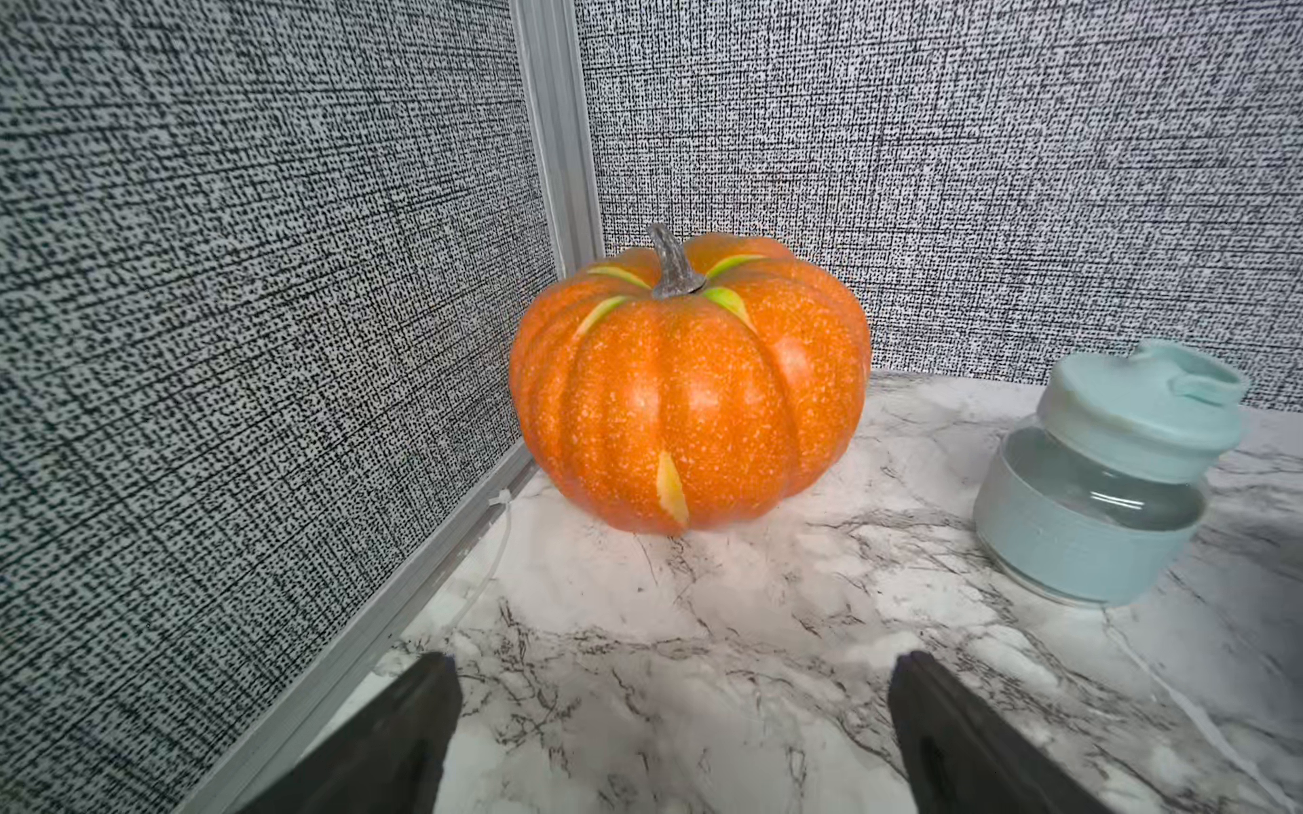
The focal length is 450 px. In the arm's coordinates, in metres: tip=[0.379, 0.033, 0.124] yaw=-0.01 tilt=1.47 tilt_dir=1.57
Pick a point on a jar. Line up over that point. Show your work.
Jar: at (1092, 498)
Spot straight below the gripper: below the picture
Offset right in the picture ≈ 0.187 m
Offset up in the picture ≈ 0.096 m
Picture right, in the arm's axes = (cos(yaw), sin(yaw)) = (cos(-0.01), sin(-0.01)) = (1.000, -0.010)
Picture up, in the arm's axes = (-sin(yaw), cos(yaw)) = (0.010, 1.000)
Move = offset right * picture right + offset up * picture up = 0.187 * (1.000, -0.010) + 0.096 * (0.010, 1.000) = (0.188, 0.094) m
Goal = tip + move = (0.379, 0.033) + (0.188, 0.094) = (0.567, 0.127) m
Length of the move = sqrt(0.188^2 + 0.094^2) = 0.210 m
Lined up before the move (within 0.02 m)? 0.210 >= 0.02, so no
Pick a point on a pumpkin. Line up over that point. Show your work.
Pumpkin: at (689, 357)
Spot straight below the gripper: below the picture
Offset right in the picture ≈ 0.013 m
Offset up in the picture ≈ 0.132 m
Picture right, in the arm's axes = (cos(yaw), sin(yaw)) = (cos(-0.01), sin(-0.01)) = (1.000, -0.010)
Picture up, in the arm's axes = (-sin(yaw), cos(yaw)) = (0.010, 1.000)
Move = offset right * picture right + offset up * picture up = 0.013 * (1.000, -0.010) + 0.132 * (0.010, 1.000) = (0.014, 0.132) m
Goal = tip + move = (0.379, 0.033) + (0.014, 0.132) = (0.393, 0.165) m
Length of the move = sqrt(0.014^2 + 0.132^2) = 0.133 m
Lined up before the move (within 0.02 m)? 0.133 >= 0.02, so no
